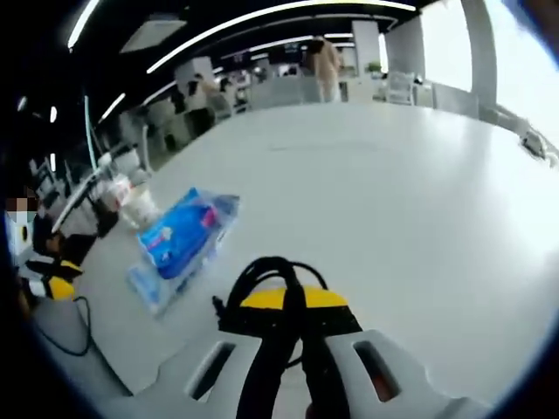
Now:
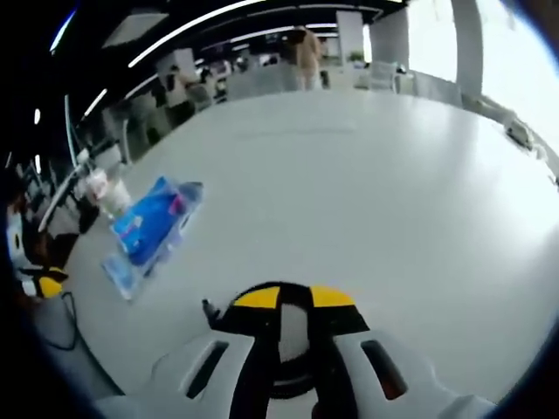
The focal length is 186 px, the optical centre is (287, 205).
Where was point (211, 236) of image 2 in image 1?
[250, 253]
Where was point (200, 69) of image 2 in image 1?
[219, 77]
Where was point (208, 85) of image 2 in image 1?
[227, 93]
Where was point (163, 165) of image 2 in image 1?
[188, 174]
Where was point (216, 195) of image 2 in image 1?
[251, 209]
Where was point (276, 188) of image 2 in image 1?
[314, 206]
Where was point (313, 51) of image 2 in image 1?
[331, 62]
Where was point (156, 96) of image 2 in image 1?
[175, 102]
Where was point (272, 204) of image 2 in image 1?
[311, 222]
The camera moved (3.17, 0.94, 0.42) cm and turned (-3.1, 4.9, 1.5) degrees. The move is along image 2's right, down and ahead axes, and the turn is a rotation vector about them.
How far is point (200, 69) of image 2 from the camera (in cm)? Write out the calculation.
Match in image 1: (219, 77)
Lens distortion: too large to triangulate
Depth by eye ≈ 262.7 cm
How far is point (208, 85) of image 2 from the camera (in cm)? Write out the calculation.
Match in image 1: (227, 93)
Lens distortion: too large to triangulate
Depth by eye ≈ 229.8 cm
